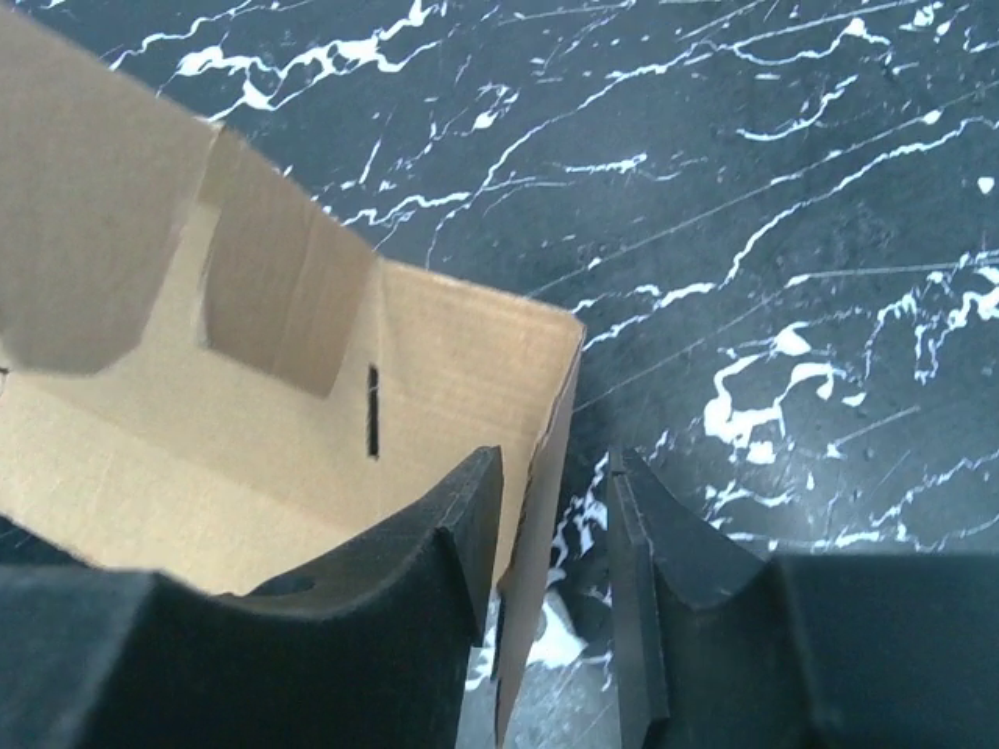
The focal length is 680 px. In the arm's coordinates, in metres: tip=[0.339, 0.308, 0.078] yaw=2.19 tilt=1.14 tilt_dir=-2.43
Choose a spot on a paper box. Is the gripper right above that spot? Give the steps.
Paper box: at (153, 436)
Going straight down, the gripper lands at: (596, 488)
Gap right in the image ~ -0.161 m
Gap up in the image ~ 0.023 m
Image right, in the arm's axes = (cos(yaw), sin(yaw)) = (cos(2.19), sin(2.19)) = (-0.580, 0.814)
Image up, in the arm's axes = (-sin(yaw), cos(yaw)) = (-0.814, -0.580)
Move = gap right * image right + gap up * image up = -0.161 * (-0.580, 0.814) + 0.023 * (-0.814, -0.580) = (0.075, -0.144) m
Goal = tip + move = (0.339, 0.308) + (0.075, -0.144) = (0.414, 0.164) m
Length of the move = sqrt(0.075**2 + (-0.144)**2) = 0.162 m
Lined up (within 0.02 m)? 0.162 >= 0.02, so no
